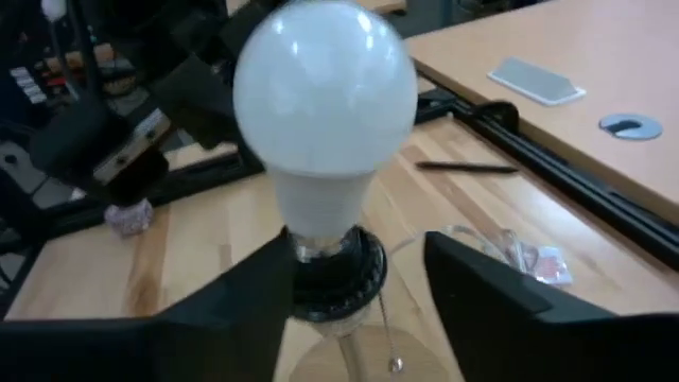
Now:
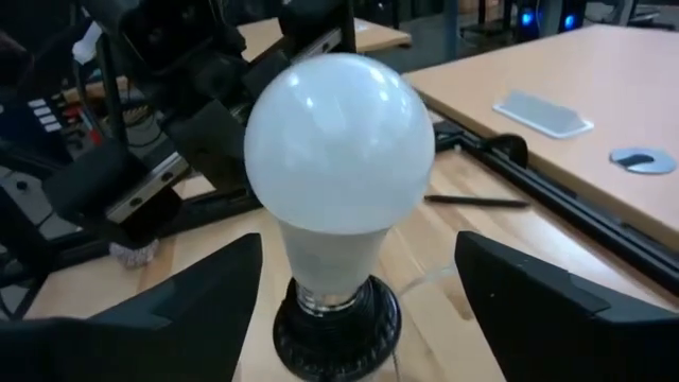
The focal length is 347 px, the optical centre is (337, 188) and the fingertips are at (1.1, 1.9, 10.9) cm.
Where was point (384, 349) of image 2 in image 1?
[370, 291]
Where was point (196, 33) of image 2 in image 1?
out of view
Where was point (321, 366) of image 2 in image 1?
[312, 305]
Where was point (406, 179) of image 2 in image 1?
[390, 125]
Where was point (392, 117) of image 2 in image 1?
[377, 63]
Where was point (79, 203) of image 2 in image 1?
[63, 159]
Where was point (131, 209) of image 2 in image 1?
[118, 168]
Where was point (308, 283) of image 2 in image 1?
[299, 229]
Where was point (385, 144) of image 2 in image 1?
[370, 91]
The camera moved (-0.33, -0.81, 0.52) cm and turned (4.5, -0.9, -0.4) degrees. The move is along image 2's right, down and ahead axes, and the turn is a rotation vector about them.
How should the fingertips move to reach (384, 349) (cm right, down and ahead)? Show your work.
Match in image 1: (370, 291)
Lens distortion: small
Corrected for the turn = (370, 291) rotated by (-4.5, 0.9, 0.4) degrees = (376, 322)
Shift in y = 322 - 349 = -27 px
Pixels from centre = 322 - 188 = 134 px
Depth = (focal length * move down - pixels from centre * move ahead) / shift = (347 * (-0.81) - 134 * 0.52) / (-27) = (-281.07 - 69.68) / (-27) = -350.75 / (-27) = 13.0 cm
Right of the camera = (x - centre x) * depth / focal length = (384 - 337) * 13.0 / 347 = 1.8 cm
Down from the camera = (y - centre y) * depth / focal length = (349 - 188) * 13.0 / 347 = 6.0 cm
Offset = (right, down, depth) - fingertips = (1.8, 6.0, 13.0) - (1.1, 1.9, 10.9) = (0.7, 4.1, 2.1) cm
If I closed now, would that point be between the fingertips? no
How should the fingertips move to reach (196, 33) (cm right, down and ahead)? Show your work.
Match in image 1: out of view, so can't triangulate
Estimated depth ~ 17.2 cm
Right of the camera = (x - centre x) * depth / focal length = (196 - 337) * 17.2 / 347 = -7.0 cm
Down from the camera = (y - centre y) * depth / focal length = (33 - 188) * 17.2 / 347 = -7.7 cm
Offset = (right, down, depth) - fingertips = (-7.0, -7.7, 17.2) - (1.1, 1.9, 10.9) = (-8.1, -9.6, 6.3) cm
If I closed now, would that point be between the fingertips? no
